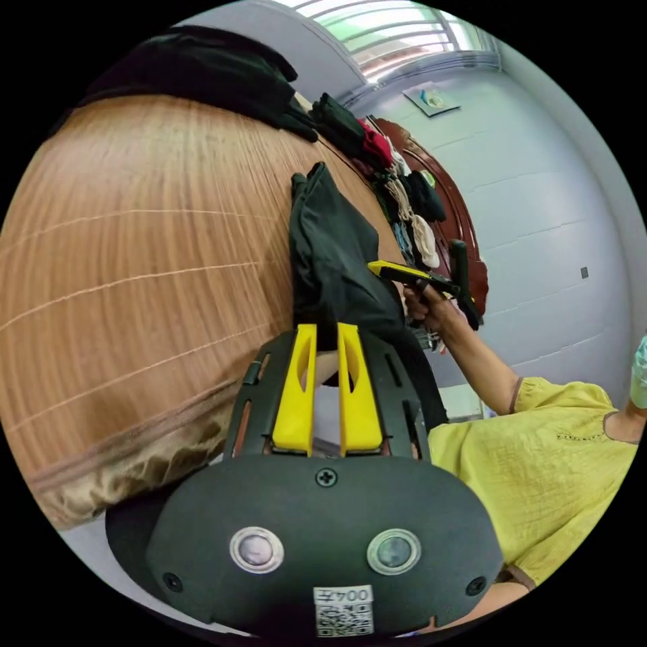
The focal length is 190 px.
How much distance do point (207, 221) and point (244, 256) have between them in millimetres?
70

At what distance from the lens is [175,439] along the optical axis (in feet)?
0.399

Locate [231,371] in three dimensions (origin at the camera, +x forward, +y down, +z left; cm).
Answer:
(18.2, 4.3, 9.7)

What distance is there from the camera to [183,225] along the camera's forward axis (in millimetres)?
167

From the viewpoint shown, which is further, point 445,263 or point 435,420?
point 445,263

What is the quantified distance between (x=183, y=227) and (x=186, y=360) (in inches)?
6.02

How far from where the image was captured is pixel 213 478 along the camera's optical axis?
0.042 m

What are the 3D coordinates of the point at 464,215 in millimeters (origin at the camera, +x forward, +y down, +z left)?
(1468, -1200, -1465)

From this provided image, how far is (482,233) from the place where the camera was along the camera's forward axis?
1481 mm

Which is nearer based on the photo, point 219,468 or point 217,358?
point 219,468

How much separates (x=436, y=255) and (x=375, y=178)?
0.810 metres

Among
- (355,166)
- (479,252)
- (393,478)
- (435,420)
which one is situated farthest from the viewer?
(479,252)

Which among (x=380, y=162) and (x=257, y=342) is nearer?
(x=257, y=342)

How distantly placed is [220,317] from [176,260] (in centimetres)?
8.0

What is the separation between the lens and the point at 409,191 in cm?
115.7

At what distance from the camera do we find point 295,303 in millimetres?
265

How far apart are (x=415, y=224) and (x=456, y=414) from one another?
4.872 ft

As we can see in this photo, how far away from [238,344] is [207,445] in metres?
0.114

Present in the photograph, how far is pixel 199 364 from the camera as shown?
0.158 m

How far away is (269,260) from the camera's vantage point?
0.863 feet

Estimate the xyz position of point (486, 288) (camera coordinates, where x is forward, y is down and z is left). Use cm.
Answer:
(156.7, -43.4, -170.5)

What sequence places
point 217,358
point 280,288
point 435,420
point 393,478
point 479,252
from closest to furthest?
point 393,478
point 217,358
point 280,288
point 435,420
point 479,252

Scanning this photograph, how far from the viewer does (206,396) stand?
0.155 metres
